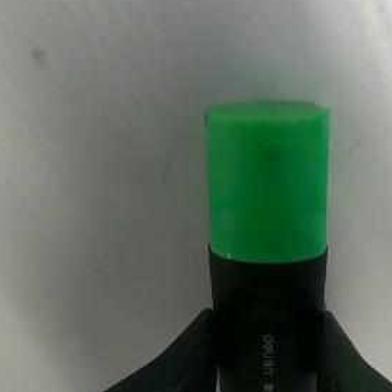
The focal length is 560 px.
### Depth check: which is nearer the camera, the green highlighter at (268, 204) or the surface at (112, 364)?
Looks like the green highlighter at (268, 204).

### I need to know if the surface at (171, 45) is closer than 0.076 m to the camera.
no

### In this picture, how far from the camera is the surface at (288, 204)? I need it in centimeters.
Its depth is about 12 cm.

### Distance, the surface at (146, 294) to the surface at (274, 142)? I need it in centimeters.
Straight line: 6 cm.

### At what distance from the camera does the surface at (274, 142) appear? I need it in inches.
It's about 4 in away.

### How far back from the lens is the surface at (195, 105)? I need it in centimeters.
Roughly 13 cm from the viewpoint.

